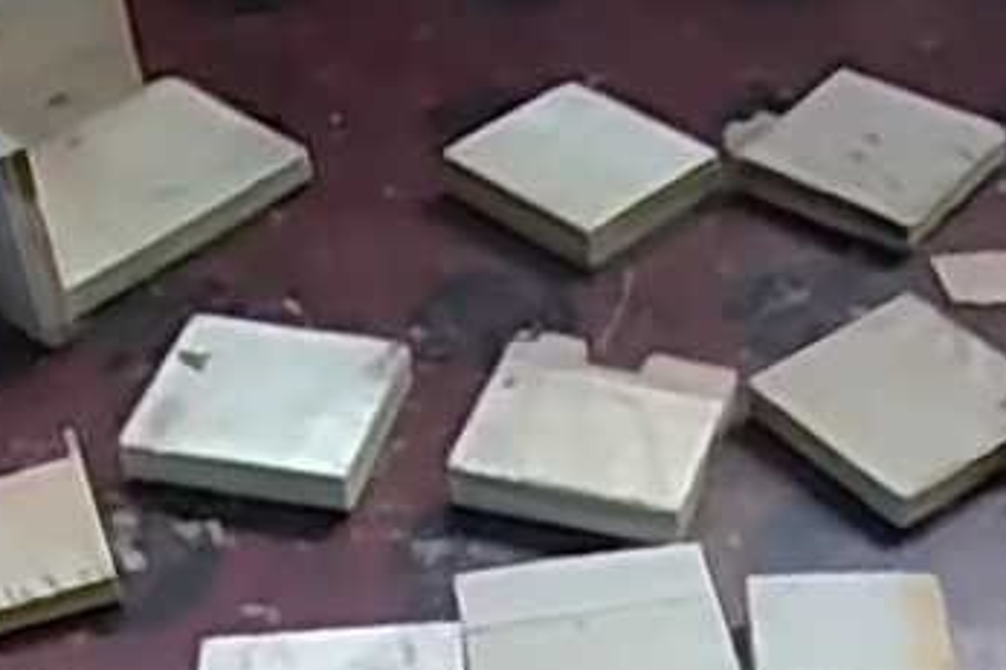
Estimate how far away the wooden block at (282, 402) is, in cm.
79.8
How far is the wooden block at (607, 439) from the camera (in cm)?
78.9
